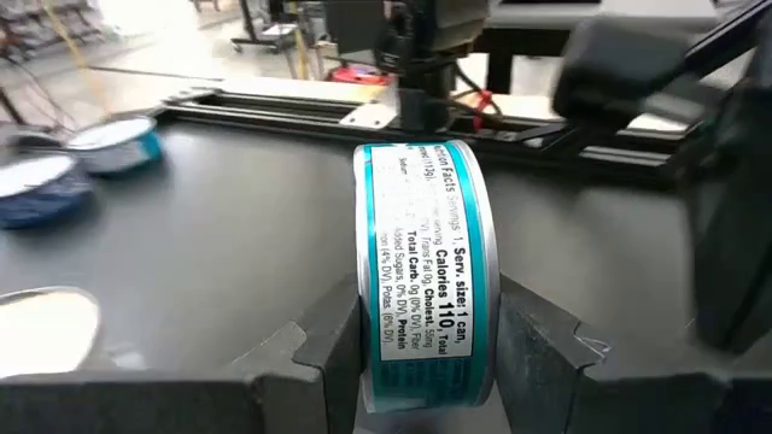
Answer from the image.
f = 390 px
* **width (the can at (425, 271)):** 0.032 meters
